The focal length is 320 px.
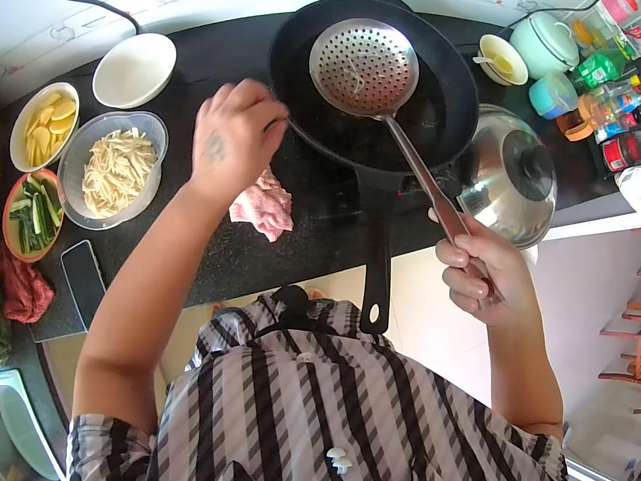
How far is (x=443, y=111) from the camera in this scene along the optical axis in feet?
1.74

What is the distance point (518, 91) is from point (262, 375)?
928mm

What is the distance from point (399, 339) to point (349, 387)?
1.24 meters

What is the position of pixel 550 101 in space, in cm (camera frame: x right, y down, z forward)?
(58.6, -36.5, 61.7)

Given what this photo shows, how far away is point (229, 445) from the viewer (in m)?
0.17

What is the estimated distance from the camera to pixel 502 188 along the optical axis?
610 millimetres

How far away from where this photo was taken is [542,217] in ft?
2.08

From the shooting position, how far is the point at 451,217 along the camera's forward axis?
1.028ft

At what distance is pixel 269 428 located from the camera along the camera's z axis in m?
0.19

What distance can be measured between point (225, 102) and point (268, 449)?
0.29 metres

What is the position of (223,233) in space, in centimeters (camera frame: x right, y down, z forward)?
(-16.5, -1.2, 53.2)

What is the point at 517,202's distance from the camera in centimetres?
62.4

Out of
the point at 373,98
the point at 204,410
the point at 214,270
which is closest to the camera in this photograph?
the point at 204,410

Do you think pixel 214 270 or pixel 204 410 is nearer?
pixel 204 410

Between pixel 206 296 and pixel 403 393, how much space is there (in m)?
0.39

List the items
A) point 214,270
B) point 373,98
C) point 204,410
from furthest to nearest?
point 214,270, point 373,98, point 204,410

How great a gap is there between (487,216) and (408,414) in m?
0.55

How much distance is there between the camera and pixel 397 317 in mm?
1344

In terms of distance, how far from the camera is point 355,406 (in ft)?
0.70

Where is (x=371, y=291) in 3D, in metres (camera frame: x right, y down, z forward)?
(0.061, 0.061, 0.379)

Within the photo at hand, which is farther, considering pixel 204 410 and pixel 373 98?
pixel 373 98

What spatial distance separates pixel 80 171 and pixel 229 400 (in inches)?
19.91
